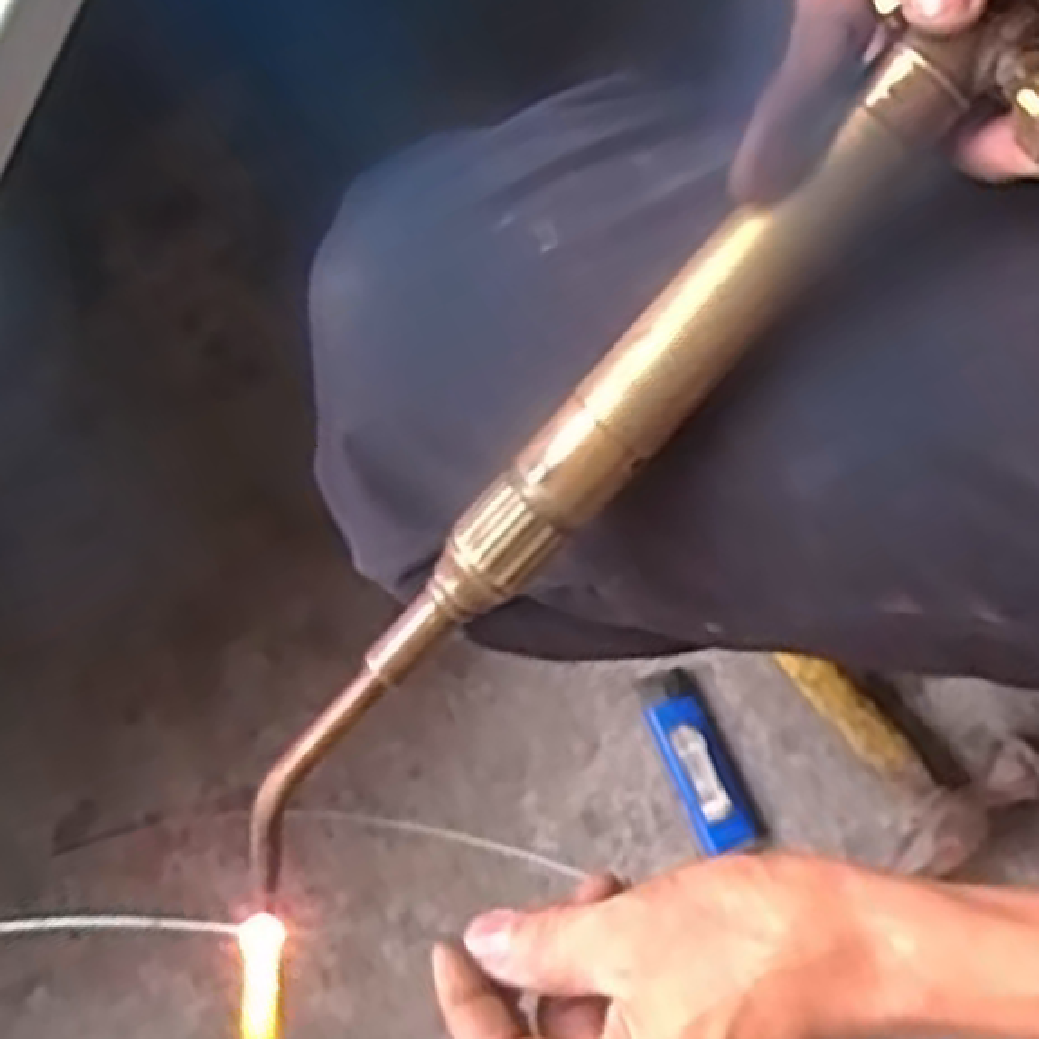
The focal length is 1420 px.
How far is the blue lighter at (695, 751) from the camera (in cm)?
61.9
